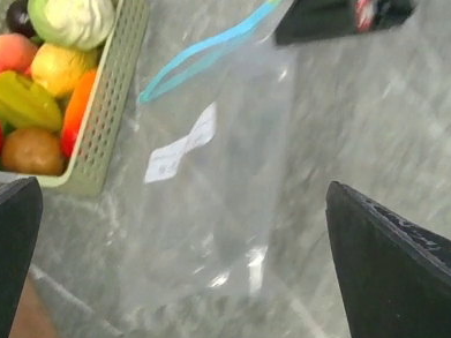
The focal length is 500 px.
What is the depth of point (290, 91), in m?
0.56
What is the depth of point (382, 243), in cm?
10.2
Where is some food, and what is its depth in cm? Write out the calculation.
Position in the image: (28, 95)
Edges: (13, 126), (38, 86)
Size in the image = √((38 − 13)² + (126 − 86)²) = 47 px
Actual size ≈ 5.7 cm
Depth = focal length × actual size / size in the image = 500 × 5.7 / 47 = 60.6 cm
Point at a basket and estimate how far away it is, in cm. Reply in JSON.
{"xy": [114, 72], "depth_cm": 58.7}
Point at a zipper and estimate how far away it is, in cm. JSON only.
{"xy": [211, 49], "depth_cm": 62.2}
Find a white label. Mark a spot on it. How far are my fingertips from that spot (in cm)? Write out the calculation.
Where the fingertips would meet: at (182, 191), depth ≈ 14.9 cm
White label: at (182, 145), depth ≈ 57.6 cm
Forward = object depth − fingertip depth = 57.6 − 14.9 = 42.7 cm
Right of the fingertips ≈ -1.7 cm
Down from the fingertips ≈ -0.2 cm
Straight-line distance = √(forward² + right² + down²) = √(42.7² + (-1.7)² + (-0.2)²) = 42.7 cm
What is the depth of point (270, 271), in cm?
48.9
